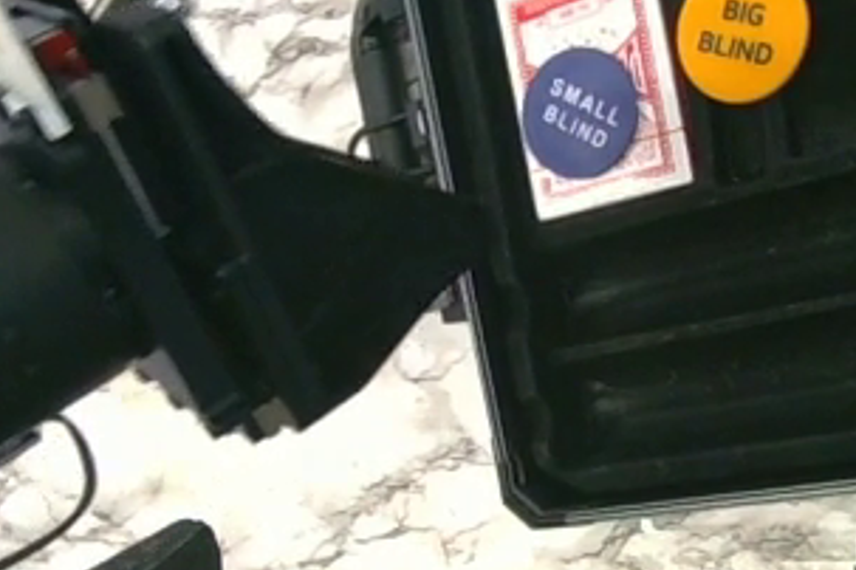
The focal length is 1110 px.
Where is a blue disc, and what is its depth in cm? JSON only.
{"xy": [583, 111], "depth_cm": 41.0}
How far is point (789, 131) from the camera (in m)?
0.388
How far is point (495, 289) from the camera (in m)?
0.423
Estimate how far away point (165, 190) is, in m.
0.238
